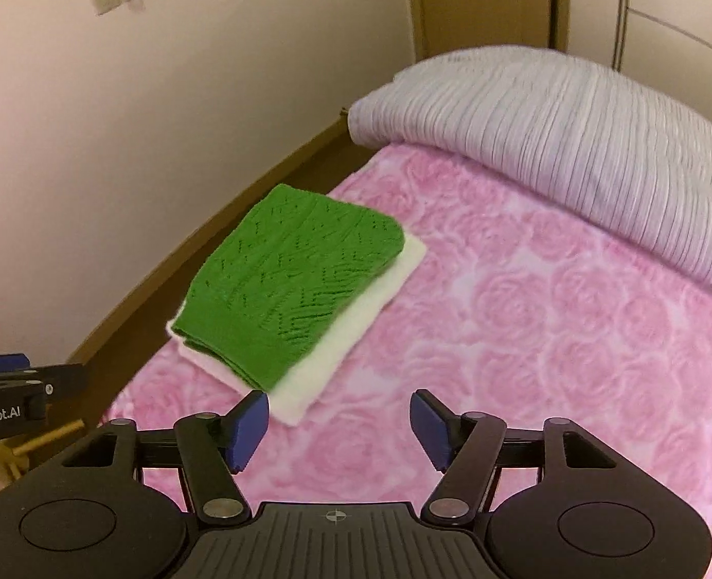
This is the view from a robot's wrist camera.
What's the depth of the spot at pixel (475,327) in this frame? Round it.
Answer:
Approx. 0.47m.
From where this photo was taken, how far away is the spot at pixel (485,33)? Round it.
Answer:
Approx. 1.49m.
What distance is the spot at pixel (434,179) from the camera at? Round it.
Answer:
Approx. 0.65m.
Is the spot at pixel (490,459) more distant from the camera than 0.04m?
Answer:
Yes.
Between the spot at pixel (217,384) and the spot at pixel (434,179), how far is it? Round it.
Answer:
Approx. 0.48m.
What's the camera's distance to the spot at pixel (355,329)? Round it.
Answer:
Approx. 0.47m.
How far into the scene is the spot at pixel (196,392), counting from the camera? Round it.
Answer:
Approx. 0.48m.
